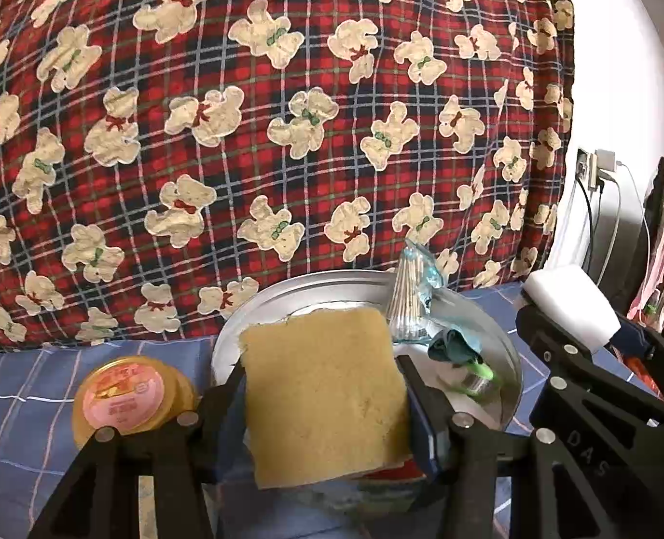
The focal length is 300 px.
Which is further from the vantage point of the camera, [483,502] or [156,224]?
[156,224]

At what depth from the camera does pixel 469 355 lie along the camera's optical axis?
8.20 inches

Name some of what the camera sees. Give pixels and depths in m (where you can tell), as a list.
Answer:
- yellow sponge [320, 396]: 0.091 m
- metal tray [242, 318]

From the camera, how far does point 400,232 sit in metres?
0.374

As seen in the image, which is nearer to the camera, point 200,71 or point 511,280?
point 200,71

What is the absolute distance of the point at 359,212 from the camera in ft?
1.127

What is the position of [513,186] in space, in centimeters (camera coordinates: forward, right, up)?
(39.9, 29.1, 13.6)

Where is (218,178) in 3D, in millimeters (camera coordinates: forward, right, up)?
(261, -108, 89)

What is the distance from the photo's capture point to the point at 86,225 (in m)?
0.219

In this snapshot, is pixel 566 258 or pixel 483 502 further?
pixel 566 258

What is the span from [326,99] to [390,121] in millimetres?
83

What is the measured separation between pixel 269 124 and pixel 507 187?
367 mm

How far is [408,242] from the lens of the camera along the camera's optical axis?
339 mm

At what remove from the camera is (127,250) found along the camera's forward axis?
251mm

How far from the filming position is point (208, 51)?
0.199 m

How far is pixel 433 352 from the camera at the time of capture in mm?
226

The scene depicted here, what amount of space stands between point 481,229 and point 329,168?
269 mm

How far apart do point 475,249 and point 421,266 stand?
0.174 meters
